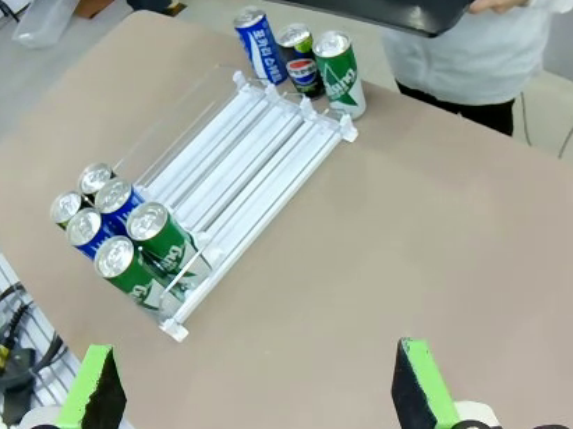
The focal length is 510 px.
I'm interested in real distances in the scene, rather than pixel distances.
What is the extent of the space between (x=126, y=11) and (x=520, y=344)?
304.0 centimetres

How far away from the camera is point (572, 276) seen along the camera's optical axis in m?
0.52

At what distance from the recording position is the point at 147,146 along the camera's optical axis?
82.8 centimetres

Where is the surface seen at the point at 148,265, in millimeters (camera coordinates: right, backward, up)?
(-156, -557, -59)

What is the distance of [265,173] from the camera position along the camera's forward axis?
28.27 inches

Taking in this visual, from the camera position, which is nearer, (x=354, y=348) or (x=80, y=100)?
(x=354, y=348)

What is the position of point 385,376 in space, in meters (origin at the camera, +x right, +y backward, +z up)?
(0.109, -0.528, -0.178)

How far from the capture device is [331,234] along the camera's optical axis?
0.64 metres

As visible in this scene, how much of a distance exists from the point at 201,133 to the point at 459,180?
0.41m

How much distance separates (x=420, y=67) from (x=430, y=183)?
34.6cm

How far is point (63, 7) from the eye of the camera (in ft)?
9.52

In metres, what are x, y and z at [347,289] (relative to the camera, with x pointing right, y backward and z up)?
(0.073, -0.596, -0.089)

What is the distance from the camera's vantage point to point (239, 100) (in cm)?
81.2

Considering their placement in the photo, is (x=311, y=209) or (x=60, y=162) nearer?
(x=311, y=209)

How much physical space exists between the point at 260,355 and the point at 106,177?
0.30m

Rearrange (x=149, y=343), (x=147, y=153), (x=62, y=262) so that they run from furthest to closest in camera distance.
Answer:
(x=147, y=153), (x=62, y=262), (x=149, y=343)

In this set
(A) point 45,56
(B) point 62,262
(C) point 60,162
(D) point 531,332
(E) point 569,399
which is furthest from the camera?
(A) point 45,56

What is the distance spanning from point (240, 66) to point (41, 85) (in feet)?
7.91

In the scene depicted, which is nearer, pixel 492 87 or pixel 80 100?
pixel 492 87

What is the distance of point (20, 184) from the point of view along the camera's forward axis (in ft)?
2.93

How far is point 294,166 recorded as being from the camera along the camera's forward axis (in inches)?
27.91

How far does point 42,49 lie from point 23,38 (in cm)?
19.6

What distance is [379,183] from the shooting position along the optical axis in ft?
2.16
